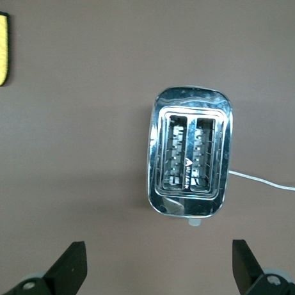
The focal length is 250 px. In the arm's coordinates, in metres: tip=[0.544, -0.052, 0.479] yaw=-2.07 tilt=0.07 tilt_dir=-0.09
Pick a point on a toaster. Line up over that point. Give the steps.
Toaster: at (190, 154)
Where the gripper would land: (173, 175)
Offset right in the picture ~ 0.034 m
Offset up in the picture ~ 0.044 m
Picture right, in the arm's axes = (cos(yaw), sin(yaw)) = (cos(-2.07), sin(-2.07)) = (-0.479, -0.878)
Picture up, in the arm's axes = (-sin(yaw), cos(yaw)) = (0.878, -0.479)
Move = offset right * picture right + offset up * picture up = 0.034 * (-0.479, -0.878) + 0.044 * (0.878, -0.479) = (0.022, -0.051) m
Target = tip + move = (0.544, -0.052) + (0.022, -0.051) = (0.566, -0.103) m
Length of the move = sqrt(0.022**2 + (-0.051)**2) = 0.056 m
Already lined up (within 0.02 m)? 0.056 >= 0.02, so no
